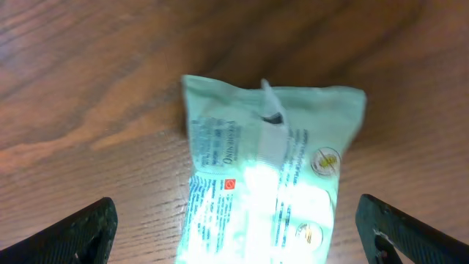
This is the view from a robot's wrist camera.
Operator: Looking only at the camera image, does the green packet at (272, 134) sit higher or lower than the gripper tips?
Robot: higher
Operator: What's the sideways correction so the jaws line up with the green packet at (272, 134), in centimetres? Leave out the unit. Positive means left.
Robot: -1.8
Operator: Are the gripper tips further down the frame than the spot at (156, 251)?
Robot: no
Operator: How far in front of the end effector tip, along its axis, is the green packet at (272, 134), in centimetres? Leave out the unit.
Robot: 2.2
